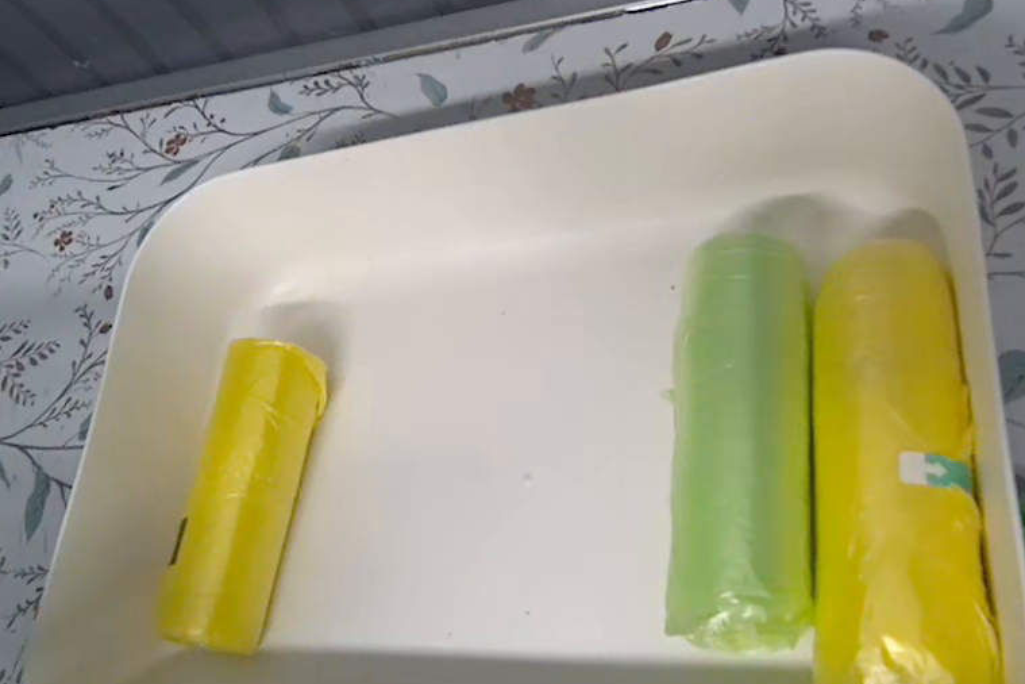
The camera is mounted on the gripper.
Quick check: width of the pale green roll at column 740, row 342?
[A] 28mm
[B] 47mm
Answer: B
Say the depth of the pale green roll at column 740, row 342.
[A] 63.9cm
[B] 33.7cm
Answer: B
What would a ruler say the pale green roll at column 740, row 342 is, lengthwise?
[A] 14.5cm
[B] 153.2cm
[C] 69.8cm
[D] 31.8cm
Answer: A
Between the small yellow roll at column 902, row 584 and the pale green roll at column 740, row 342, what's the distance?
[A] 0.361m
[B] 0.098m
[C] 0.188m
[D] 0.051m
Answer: B
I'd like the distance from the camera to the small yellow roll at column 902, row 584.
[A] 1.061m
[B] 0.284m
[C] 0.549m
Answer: B
